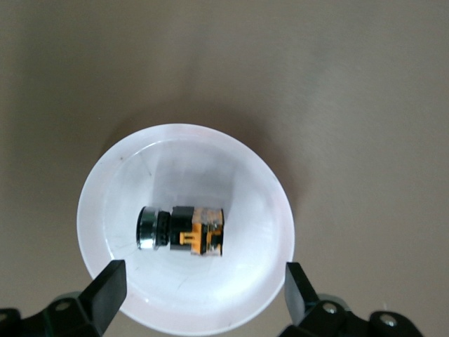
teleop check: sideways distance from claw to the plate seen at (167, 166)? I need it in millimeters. Left 39 millimeters
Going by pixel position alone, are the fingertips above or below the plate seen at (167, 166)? Below
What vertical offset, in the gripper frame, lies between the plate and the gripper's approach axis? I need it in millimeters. Up 54 millimeters
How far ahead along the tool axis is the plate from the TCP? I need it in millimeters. 77 millimeters
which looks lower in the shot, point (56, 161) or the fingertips The fingertips
